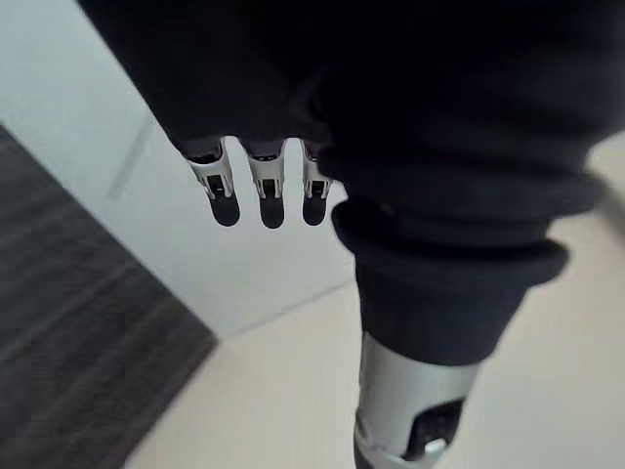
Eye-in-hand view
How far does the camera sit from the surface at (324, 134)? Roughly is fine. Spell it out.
Six centimetres.
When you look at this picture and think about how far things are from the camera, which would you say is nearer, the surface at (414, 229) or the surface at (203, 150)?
The surface at (414, 229).
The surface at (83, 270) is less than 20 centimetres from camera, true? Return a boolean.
False
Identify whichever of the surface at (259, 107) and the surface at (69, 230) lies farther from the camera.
The surface at (69, 230).
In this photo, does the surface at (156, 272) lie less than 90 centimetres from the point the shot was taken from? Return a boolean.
True
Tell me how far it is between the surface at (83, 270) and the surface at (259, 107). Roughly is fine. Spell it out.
Sixty-eight centimetres.
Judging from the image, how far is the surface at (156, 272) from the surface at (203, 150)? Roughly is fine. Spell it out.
Sixty-three centimetres.
